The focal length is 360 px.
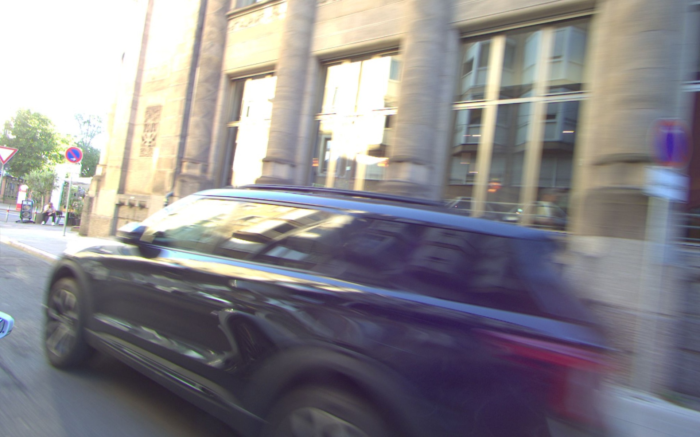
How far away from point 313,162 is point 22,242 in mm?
8944

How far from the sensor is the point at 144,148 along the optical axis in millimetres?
11483

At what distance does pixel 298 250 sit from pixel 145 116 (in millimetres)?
11943

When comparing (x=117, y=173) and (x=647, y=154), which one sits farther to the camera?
(x=117, y=173)

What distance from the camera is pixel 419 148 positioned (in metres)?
6.49

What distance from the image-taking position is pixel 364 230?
6.35ft

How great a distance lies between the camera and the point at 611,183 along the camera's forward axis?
192 inches

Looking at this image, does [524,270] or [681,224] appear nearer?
[524,270]

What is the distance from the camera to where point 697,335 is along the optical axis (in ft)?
14.9

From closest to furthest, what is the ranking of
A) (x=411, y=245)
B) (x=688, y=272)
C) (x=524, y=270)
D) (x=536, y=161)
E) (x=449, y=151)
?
(x=524, y=270)
(x=411, y=245)
(x=688, y=272)
(x=536, y=161)
(x=449, y=151)

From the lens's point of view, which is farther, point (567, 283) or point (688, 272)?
point (688, 272)

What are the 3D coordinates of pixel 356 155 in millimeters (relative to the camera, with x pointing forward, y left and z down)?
(22573, -301, -4402)

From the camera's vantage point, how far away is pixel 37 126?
3580cm

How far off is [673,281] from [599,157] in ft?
6.13

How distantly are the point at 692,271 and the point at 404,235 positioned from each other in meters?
4.96

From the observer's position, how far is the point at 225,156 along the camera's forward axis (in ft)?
34.8

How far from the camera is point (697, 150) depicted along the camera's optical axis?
163 inches

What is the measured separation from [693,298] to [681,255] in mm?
541

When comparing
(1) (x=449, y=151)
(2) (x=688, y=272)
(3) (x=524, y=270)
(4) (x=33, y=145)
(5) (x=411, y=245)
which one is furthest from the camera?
(4) (x=33, y=145)

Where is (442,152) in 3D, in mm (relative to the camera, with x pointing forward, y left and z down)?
(6710, -1689, -1363)

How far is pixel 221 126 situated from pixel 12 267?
567 centimetres

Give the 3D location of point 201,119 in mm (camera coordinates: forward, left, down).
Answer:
(10142, 4233, -2948)

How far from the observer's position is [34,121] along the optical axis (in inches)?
1431
